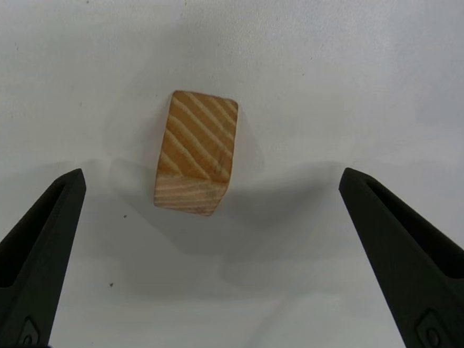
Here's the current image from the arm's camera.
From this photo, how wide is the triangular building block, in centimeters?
2.6 centimetres

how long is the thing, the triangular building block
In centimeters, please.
4.7 centimetres

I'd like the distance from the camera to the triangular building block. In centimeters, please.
11.9 centimetres

